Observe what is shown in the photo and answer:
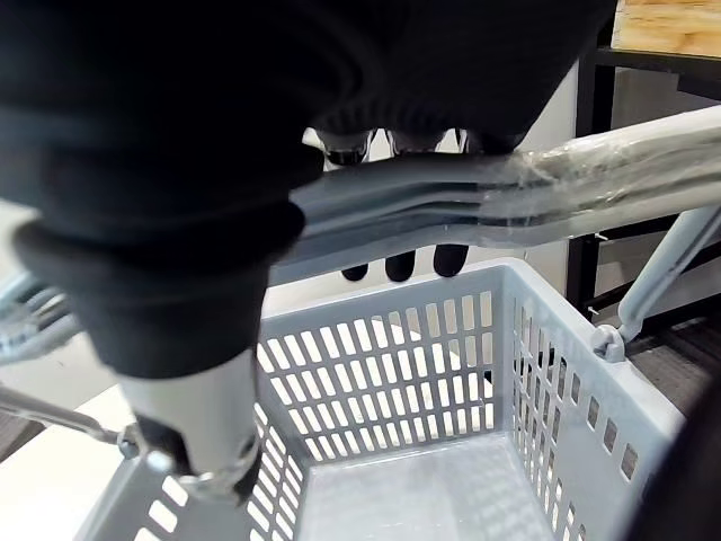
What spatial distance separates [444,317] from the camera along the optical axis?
0.910 feet

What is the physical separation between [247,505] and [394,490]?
0.440ft

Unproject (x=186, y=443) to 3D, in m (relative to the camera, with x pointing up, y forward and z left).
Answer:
(-0.035, 0.074, 0.036)

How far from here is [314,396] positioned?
1.080 feet

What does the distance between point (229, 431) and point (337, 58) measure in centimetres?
7.6

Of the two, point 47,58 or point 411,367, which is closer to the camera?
point 47,58

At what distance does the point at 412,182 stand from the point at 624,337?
129 mm

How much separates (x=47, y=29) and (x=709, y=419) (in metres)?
0.211

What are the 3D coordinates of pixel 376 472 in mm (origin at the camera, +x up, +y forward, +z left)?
(-183, 328, -24)

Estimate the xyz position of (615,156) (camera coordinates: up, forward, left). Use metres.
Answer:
(0.029, 0.078, -0.061)

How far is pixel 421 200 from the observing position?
0.278ft

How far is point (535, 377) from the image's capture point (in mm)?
230

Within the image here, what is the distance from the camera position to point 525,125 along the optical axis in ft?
0.235

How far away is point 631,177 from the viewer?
0.262 ft

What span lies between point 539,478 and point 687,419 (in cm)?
17.1

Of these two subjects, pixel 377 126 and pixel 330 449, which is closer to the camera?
pixel 377 126

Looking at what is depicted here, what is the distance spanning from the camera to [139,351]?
0.060 meters

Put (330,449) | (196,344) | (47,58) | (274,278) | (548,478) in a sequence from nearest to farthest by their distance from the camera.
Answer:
(47,58)
(196,344)
(274,278)
(548,478)
(330,449)

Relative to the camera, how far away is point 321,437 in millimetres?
336

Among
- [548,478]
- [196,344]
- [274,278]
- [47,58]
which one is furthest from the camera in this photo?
[548,478]

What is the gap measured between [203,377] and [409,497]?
0.305 m

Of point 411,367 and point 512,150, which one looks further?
point 411,367

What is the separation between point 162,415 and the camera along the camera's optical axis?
0.069 metres
